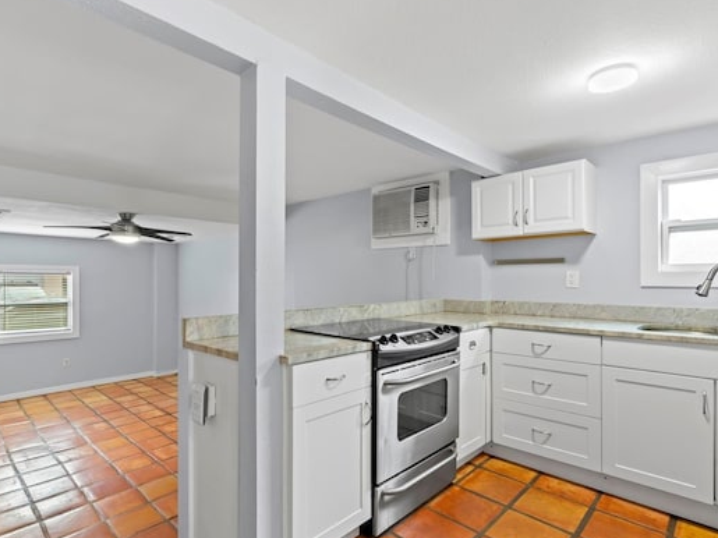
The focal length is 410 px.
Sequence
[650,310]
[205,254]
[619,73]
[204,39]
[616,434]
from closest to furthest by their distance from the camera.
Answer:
[204,39]
[619,73]
[616,434]
[650,310]
[205,254]

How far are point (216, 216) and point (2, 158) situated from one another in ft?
6.04

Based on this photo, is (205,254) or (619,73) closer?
(619,73)

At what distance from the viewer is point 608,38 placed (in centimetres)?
169

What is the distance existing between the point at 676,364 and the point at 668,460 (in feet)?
1.64

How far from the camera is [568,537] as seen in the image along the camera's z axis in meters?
1.96

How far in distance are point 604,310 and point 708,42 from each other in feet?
5.73

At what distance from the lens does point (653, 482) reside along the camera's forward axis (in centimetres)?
220

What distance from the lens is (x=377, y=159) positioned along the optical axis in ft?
10.7

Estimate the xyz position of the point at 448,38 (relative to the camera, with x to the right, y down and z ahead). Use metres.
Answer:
(0.35, -0.91, 1.66)

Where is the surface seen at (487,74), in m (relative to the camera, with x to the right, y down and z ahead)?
(0.60, -0.91, 1.96)

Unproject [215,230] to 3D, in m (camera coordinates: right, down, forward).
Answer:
(-1.77, -0.47, 4.92)

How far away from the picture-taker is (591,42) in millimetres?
1716

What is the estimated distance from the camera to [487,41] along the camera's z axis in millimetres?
1683

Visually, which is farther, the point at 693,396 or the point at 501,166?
the point at 501,166

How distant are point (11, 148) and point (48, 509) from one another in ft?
7.26

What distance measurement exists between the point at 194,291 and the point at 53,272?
175 cm

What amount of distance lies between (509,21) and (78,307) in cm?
569

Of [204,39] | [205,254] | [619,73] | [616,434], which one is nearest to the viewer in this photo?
[204,39]

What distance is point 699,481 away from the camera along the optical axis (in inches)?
81.5

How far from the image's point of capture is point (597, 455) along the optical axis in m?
2.37

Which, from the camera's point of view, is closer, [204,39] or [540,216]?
[204,39]

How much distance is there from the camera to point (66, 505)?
2.25m
